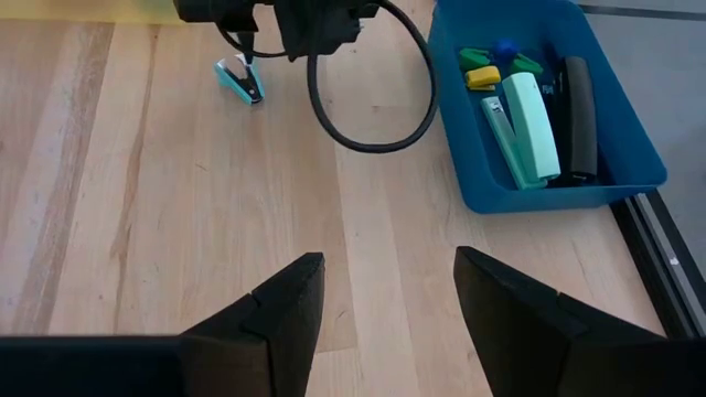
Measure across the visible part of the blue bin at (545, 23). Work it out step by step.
Real span ~ 19.3 cm
Edges: (443, 121), (617, 79)
Apparent span = sqrt((617 - 443)**2 + (121 - 79)**2) = 179 px
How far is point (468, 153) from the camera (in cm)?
34.9
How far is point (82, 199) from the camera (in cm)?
31.4
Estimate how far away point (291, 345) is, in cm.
7.0
